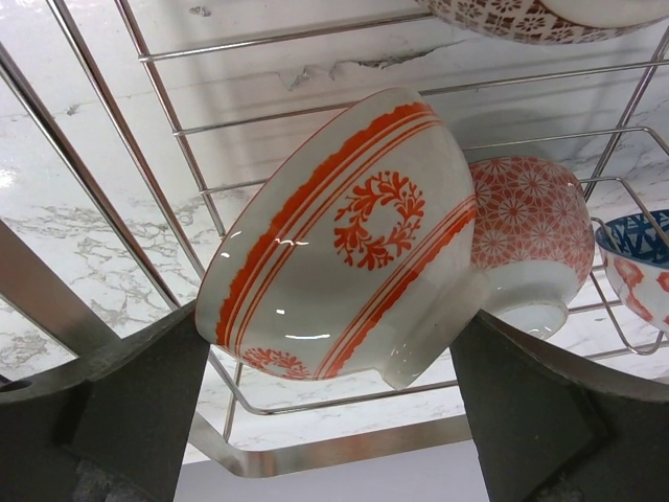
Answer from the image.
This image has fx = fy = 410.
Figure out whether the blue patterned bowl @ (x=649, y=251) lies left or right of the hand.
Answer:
Right
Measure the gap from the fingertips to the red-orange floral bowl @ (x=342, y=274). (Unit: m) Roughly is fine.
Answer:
Roughly 0.05 metres
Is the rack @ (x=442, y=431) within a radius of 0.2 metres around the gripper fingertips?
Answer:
Yes
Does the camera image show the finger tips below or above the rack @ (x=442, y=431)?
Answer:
Above
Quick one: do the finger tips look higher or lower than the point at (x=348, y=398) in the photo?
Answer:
Higher
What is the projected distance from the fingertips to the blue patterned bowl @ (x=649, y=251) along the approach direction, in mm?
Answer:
Roughly 69 millimetres
